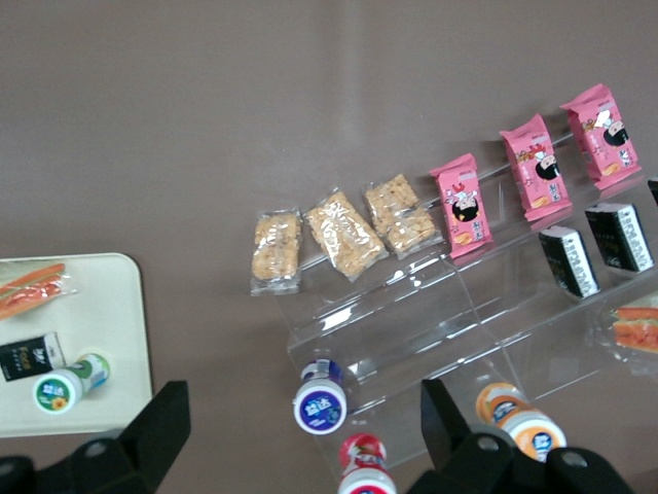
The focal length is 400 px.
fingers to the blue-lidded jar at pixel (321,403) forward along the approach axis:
24.0 cm
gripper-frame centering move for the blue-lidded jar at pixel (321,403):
0.4 cm left, 14.1 cm down
